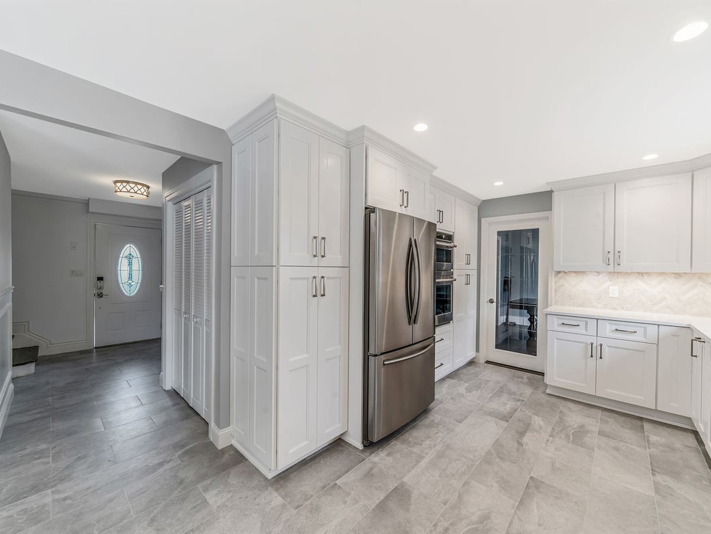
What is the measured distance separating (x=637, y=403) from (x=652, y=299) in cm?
120

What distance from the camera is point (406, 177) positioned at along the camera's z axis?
9.26 feet

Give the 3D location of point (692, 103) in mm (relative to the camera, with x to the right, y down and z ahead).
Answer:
(2211, -1066, 1804)

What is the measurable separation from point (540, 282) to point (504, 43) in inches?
135

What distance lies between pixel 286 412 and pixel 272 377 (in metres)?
0.27

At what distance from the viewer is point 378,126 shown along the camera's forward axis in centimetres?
230

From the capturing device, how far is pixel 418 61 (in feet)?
5.09

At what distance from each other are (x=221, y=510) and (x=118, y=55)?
260cm

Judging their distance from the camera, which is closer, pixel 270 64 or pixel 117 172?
pixel 270 64

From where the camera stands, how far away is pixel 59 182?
14.1 feet

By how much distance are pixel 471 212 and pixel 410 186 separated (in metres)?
1.90

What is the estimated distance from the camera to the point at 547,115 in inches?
79.6

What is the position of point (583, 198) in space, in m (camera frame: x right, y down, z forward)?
(2.74, -0.82, 3.38)

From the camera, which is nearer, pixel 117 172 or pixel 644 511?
pixel 644 511

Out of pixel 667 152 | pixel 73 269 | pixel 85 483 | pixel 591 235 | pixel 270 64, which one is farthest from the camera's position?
pixel 73 269

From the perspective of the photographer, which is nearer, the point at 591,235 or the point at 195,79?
the point at 195,79

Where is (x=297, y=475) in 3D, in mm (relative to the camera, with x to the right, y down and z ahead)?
(-394, 1451, 2077)

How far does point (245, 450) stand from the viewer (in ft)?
7.56

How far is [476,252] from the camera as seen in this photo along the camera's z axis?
4.45 m

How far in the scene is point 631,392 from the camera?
277 cm

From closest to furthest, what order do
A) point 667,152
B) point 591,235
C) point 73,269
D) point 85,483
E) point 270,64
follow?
point 270,64 → point 85,483 → point 667,152 → point 591,235 → point 73,269

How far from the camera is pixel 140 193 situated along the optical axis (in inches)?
165

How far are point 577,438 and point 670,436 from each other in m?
0.86
